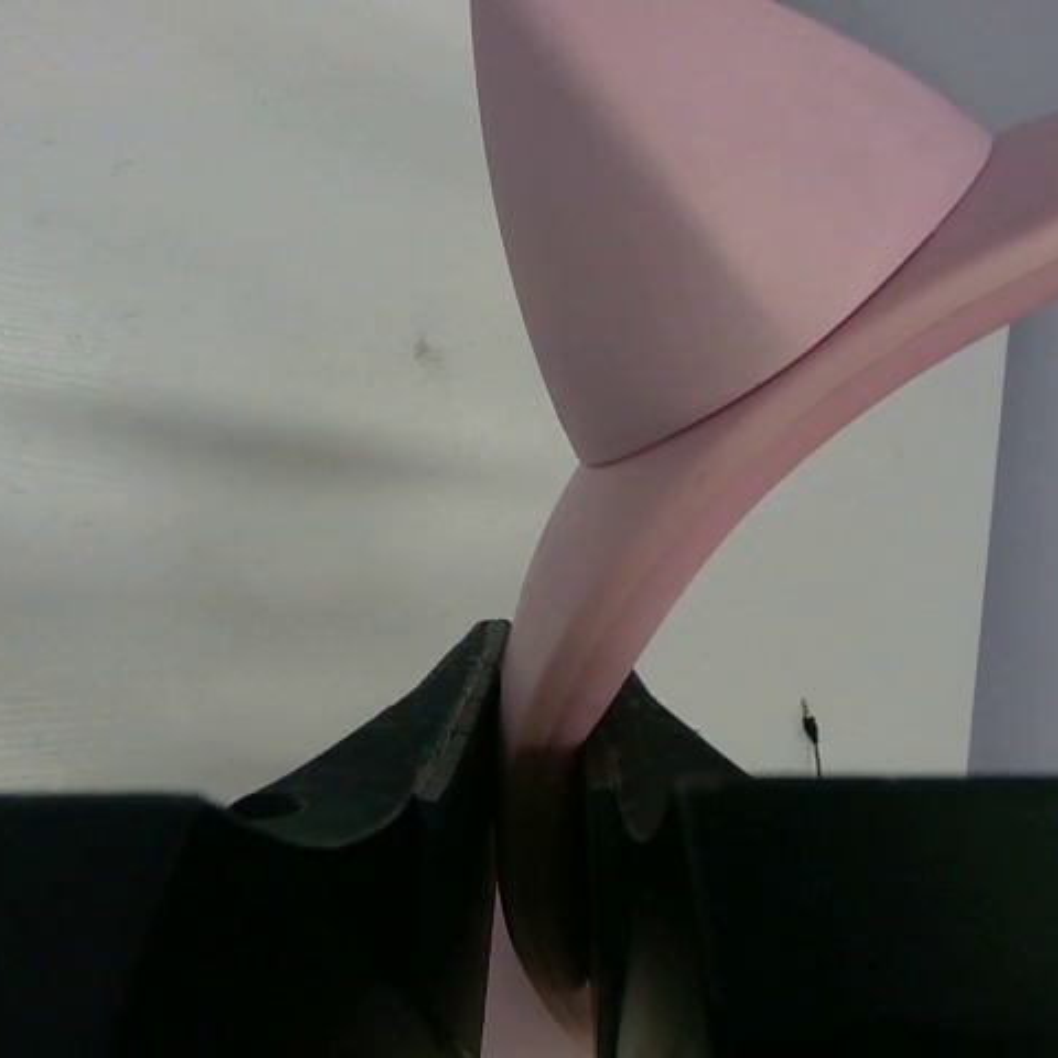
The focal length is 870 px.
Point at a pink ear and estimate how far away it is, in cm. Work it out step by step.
Position in the image: (715, 175)
Opposite edges: (505, 238), (988, 147)
Size in pixels = sqrt((988 - 505)^2 + (238 - 147)^2) = 491 px
True size ≈ 5.6 cm
Distance from the camera = focal length * true size / size in pixels = 870 * 5.6 / 491 = 9.9 cm
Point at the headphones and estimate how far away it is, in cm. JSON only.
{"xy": [759, 230], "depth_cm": 9.0}
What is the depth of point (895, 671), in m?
0.725
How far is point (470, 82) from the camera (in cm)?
42.8
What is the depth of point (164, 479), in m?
0.350
